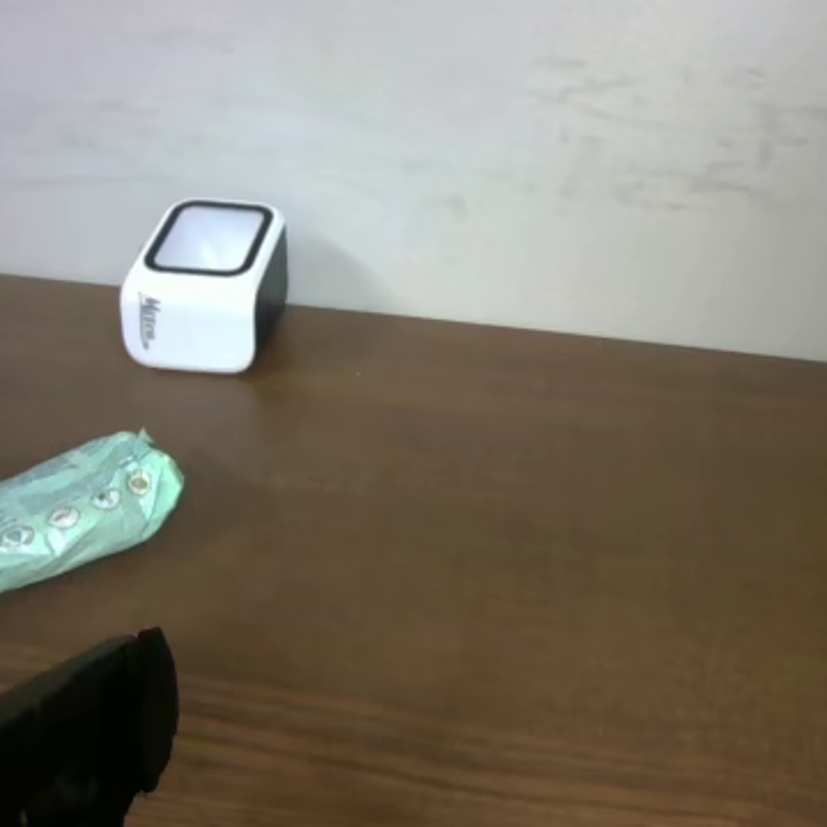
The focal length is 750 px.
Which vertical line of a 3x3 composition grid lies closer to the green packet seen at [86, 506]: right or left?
left
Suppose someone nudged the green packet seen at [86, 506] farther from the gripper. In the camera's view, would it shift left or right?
left
